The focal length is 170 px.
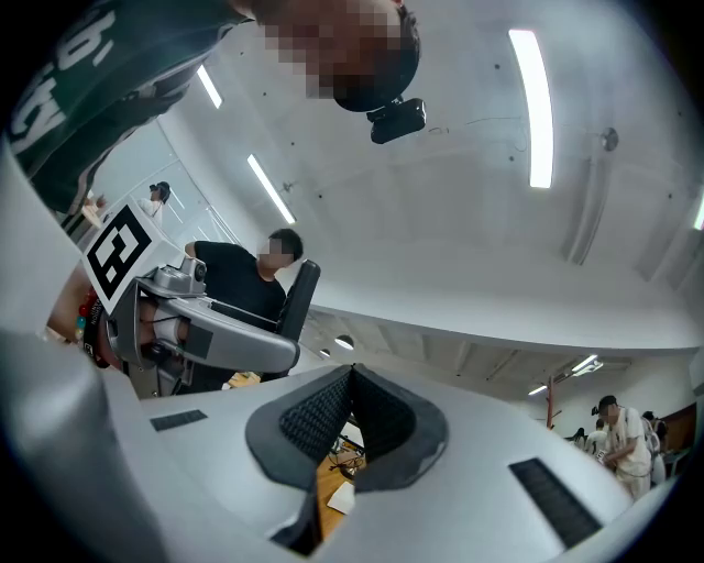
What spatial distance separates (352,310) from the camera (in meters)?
2.310

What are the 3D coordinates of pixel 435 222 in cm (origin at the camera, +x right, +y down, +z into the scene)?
(127.5, -91.9, 232.5)

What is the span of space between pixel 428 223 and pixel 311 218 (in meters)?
2.368

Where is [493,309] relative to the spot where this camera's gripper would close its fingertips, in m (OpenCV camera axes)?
(1.567, 0.249, 1.395)

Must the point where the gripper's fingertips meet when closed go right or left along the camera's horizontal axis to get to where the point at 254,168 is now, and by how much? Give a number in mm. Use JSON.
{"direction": "left", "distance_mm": 1437}

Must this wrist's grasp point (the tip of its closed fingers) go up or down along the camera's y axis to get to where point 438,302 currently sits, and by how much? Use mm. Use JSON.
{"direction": "down", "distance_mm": 197}

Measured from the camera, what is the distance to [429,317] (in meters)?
1.782

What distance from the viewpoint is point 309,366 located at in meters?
6.794

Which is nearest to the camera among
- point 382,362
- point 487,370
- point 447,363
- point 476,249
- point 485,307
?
point 485,307

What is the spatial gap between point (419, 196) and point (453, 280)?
1288 millimetres

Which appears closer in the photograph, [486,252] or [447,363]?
[486,252]

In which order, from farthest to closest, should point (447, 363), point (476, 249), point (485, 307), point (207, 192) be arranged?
point (447, 363)
point (207, 192)
point (476, 249)
point (485, 307)

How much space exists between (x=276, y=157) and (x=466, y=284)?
12.608ft

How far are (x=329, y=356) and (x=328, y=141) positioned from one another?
783.4 cm

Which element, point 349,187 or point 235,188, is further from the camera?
point 235,188

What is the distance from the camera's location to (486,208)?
175.4 cm

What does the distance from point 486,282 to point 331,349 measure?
7.219 m

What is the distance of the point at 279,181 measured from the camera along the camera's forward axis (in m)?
2.999

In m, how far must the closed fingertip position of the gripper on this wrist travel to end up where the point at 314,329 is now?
7.452

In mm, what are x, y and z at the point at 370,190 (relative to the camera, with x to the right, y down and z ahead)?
(285, -1459, 2442)

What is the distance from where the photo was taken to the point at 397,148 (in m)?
1.798

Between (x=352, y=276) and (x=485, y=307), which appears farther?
(x=352, y=276)

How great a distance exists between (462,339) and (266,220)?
14.822 ft

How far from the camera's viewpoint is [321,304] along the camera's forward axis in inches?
104.88

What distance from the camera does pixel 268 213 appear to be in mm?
3573

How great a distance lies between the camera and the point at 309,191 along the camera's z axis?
2929 mm

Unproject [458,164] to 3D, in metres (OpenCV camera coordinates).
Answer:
(1.297, -1.447, 1.579)
